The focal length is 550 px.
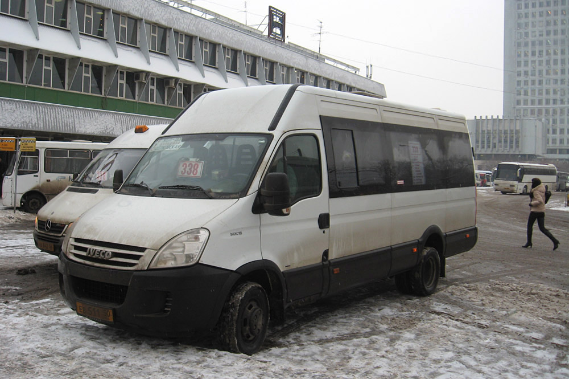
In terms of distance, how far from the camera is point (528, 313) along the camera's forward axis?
729 cm

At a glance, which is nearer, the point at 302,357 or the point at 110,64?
the point at 302,357

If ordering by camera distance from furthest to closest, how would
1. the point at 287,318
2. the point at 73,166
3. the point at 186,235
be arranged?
the point at 73,166
the point at 287,318
the point at 186,235

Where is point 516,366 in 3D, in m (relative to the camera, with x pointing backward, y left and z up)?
(-5.24, -2.22, -1.69)

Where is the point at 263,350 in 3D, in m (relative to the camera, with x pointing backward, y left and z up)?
(-5.27, 0.20, -1.54)

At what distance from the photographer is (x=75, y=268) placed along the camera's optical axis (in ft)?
16.5

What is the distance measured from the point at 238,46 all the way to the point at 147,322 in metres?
38.3

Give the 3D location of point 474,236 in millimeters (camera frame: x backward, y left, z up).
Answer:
(-9406, -3264, -810)

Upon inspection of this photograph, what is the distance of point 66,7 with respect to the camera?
2905 centimetres

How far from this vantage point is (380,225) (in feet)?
22.8

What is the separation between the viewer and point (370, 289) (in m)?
8.34

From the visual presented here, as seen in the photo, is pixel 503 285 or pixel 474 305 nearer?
pixel 474 305

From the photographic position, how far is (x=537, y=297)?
8.23 meters

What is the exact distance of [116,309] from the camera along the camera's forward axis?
4730mm

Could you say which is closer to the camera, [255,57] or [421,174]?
[421,174]

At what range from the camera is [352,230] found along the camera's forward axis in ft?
21.1

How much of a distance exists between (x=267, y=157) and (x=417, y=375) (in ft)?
8.01

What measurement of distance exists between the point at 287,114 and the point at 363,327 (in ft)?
8.41

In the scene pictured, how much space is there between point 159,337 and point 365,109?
12.6ft

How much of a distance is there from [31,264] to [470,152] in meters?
7.94

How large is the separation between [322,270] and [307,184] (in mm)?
957

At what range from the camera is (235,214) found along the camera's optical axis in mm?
4973

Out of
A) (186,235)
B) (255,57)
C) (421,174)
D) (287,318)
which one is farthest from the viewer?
(255,57)
